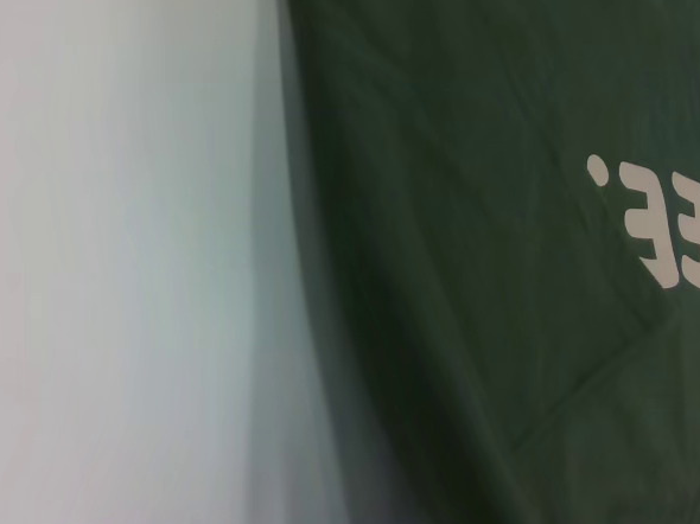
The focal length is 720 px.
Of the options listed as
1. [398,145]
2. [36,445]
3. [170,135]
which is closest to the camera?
[36,445]

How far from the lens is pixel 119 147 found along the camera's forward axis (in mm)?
172

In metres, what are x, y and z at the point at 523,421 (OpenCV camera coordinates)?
(0.054, 0.050, 0.227)

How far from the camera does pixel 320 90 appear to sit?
0.21 m

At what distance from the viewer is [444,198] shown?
227 mm

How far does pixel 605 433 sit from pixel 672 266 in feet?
0.29

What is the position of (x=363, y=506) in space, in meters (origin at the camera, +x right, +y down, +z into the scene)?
(0.004, 0.064, 0.191)

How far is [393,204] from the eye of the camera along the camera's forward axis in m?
0.21

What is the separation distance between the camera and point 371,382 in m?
0.20

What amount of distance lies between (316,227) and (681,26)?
0.841 feet

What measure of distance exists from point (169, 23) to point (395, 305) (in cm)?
9.7

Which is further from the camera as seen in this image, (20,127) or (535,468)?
(535,468)

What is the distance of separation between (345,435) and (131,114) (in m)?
0.10

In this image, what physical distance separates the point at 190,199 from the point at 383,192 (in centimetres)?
6.0

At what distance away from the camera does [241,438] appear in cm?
17.4

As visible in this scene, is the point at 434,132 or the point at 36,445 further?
the point at 434,132

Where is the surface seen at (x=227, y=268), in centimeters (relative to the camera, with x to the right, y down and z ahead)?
(-3.1, 0.2, 18.2)

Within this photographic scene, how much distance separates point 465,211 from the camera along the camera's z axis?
232mm

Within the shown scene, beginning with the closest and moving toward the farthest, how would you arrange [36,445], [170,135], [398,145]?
[36,445] → [170,135] → [398,145]

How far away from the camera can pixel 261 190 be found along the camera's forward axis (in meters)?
0.19

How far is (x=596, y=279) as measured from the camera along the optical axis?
26.7 cm

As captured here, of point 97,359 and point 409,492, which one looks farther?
point 409,492

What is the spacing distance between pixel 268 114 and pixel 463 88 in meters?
0.08
